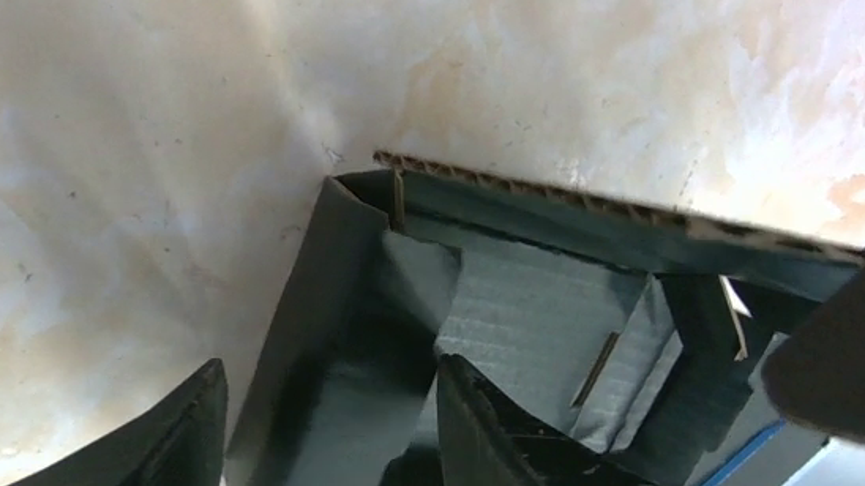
aim check on the black matte cardboard box blank, tolerance 3.6 cm
nope
Going 10 cm along the direction the fingers point: short of the black matte cardboard box blank still?
nope
